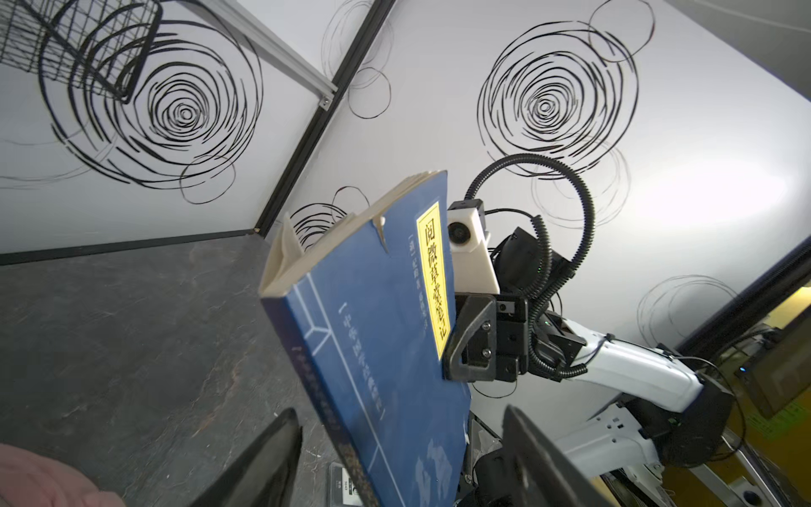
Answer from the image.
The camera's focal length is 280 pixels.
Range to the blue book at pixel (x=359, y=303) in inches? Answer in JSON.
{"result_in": 3.9}
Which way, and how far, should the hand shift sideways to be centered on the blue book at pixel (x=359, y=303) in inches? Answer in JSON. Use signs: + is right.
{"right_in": -0.6}
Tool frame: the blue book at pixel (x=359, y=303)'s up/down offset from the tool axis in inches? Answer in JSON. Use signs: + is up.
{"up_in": 1.2}
